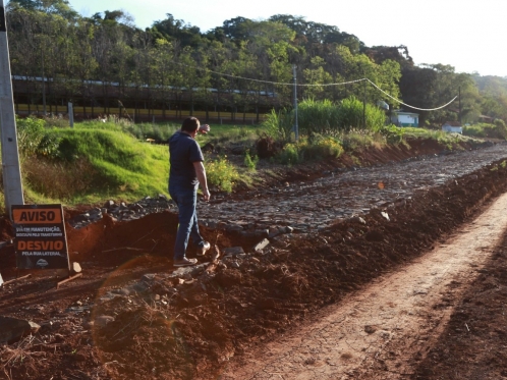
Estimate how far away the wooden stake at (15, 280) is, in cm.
687.5
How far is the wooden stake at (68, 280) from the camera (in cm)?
678.5
